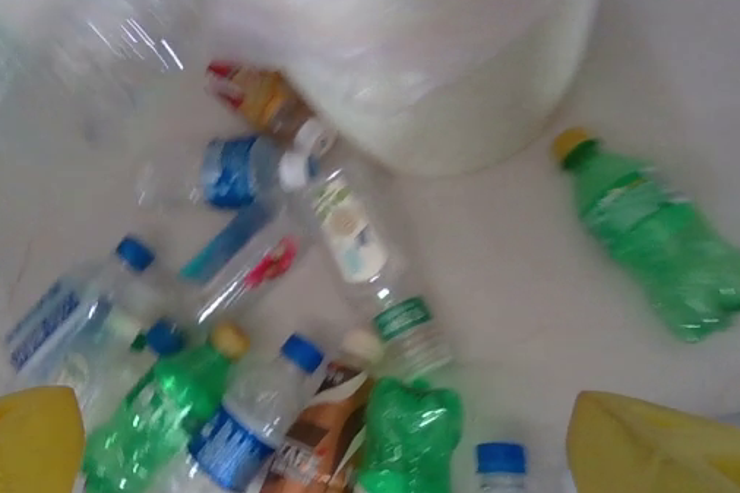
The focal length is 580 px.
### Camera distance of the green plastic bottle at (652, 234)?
34 centimeters or so.

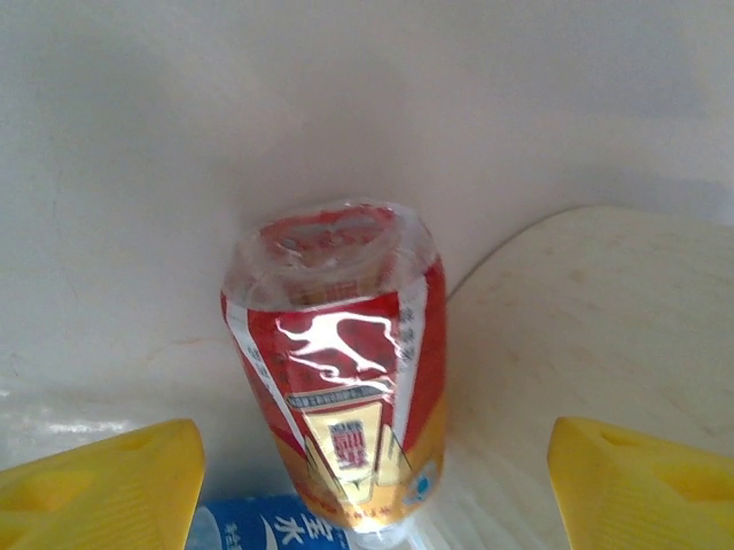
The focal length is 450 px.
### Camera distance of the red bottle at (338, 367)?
11 centimeters or so.

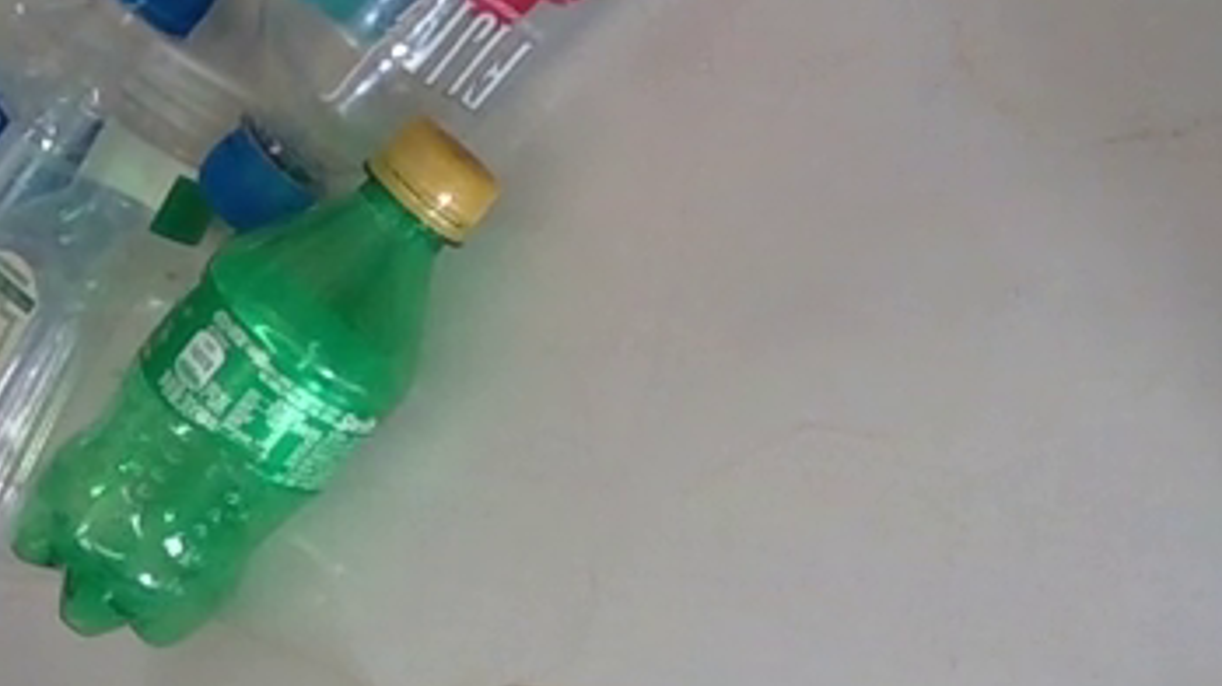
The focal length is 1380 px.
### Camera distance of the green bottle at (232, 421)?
33 centimeters or so.

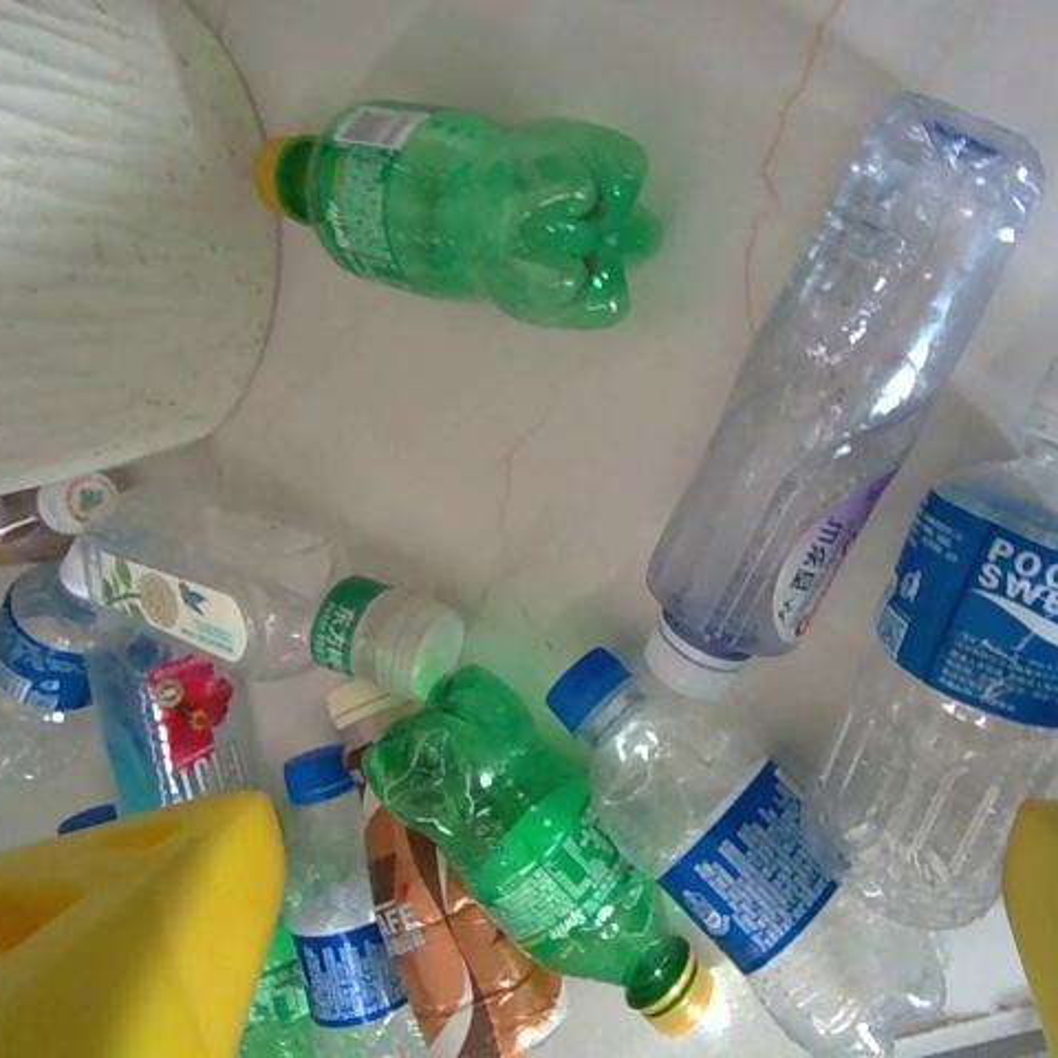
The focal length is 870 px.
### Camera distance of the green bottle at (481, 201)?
25 centimeters or so.

